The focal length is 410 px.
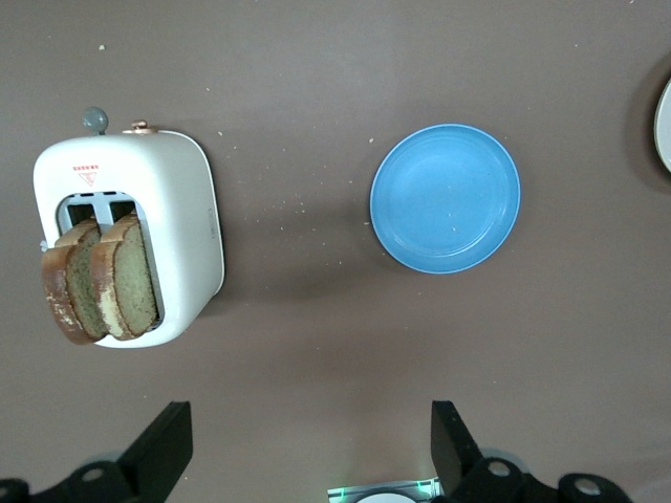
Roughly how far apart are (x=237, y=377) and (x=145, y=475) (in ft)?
1.792

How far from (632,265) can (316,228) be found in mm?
465

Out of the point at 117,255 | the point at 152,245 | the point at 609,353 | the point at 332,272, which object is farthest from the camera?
the point at 609,353

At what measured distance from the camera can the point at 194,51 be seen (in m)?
0.495

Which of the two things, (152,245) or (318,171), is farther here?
(318,171)

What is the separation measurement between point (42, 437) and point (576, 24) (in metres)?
0.988

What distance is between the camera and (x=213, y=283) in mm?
526

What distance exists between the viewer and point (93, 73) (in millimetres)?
501

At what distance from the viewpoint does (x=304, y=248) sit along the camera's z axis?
57.4cm

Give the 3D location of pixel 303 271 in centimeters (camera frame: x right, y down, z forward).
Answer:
(-5.1, 2.3, 58.4)

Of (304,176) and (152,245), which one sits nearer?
(152,245)

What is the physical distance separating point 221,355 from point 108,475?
544mm

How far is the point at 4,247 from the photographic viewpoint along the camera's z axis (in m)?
0.566

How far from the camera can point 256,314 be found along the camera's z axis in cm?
60.3

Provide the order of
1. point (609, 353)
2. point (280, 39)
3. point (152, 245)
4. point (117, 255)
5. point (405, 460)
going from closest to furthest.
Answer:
1. point (117, 255)
2. point (152, 245)
3. point (280, 39)
4. point (609, 353)
5. point (405, 460)

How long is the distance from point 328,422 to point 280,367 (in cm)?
12.9

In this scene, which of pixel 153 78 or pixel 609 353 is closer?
pixel 153 78

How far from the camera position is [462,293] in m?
0.599

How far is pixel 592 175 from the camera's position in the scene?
54.9 centimetres

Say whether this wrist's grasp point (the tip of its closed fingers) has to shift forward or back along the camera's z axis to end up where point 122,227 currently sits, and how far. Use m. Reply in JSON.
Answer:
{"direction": "forward", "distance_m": 0.215}

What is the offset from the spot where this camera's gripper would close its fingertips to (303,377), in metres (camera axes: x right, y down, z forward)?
(-0.045, 0.129, 0.474)

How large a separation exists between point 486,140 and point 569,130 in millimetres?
118

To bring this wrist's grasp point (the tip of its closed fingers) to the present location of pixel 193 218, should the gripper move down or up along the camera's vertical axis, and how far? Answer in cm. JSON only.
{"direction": "up", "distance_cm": 10.4}

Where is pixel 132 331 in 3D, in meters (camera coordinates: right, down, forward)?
(-0.192, 0.071, 0.376)

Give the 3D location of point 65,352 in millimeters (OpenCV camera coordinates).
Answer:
(-419, 149, 617)

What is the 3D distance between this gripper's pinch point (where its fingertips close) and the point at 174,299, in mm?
303

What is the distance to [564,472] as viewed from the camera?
70.3cm
